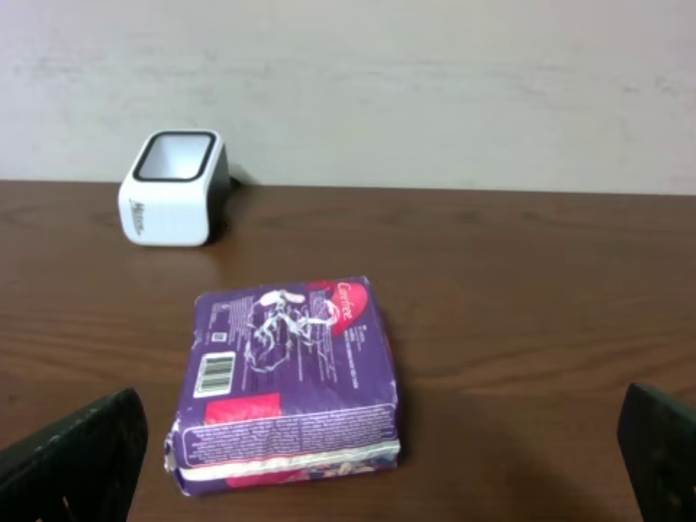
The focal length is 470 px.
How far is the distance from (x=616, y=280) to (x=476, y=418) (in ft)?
0.718

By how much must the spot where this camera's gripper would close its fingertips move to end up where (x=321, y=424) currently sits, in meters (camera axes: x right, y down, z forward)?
(-0.018, 0.044, 0.133)

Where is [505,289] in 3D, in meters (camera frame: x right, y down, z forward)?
(0.139, 0.025, 0.407)

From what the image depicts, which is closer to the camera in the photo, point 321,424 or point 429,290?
point 321,424

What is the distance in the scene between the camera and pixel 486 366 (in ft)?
1.080

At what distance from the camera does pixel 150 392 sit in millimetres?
322

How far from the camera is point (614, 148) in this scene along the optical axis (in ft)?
1.785

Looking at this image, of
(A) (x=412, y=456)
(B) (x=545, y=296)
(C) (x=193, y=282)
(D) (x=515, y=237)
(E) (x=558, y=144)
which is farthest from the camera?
(E) (x=558, y=144)

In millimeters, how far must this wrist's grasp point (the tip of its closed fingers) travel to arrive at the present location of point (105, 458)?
49

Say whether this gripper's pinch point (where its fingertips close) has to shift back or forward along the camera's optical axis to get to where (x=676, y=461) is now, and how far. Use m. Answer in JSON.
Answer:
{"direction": "back", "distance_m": 0.019}

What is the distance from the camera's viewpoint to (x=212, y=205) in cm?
47.6

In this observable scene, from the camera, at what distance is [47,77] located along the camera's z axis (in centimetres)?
56.2

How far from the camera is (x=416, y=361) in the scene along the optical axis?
1.103ft

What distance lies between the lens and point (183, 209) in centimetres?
45.7

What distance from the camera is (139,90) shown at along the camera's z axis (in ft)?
1.837

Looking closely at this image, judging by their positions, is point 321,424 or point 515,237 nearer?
point 321,424

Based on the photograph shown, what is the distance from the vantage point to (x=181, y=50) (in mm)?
530

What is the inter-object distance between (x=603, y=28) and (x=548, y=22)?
0.195 feet

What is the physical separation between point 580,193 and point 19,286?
2.006 feet

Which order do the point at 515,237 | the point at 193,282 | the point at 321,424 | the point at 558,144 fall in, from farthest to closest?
the point at 558,144
the point at 515,237
the point at 193,282
the point at 321,424

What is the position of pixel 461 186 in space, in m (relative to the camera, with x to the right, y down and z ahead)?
(0.145, -0.095, 0.588)

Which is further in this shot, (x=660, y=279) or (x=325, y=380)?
(x=660, y=279)

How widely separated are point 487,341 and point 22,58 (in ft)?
1.947

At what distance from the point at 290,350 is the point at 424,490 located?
0.105 m

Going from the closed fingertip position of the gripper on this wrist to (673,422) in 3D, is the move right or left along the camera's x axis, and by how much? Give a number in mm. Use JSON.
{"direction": "right", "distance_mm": 50}

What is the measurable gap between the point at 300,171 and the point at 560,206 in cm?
31.9

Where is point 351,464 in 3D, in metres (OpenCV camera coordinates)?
(0.002, 0.106, 0.244)
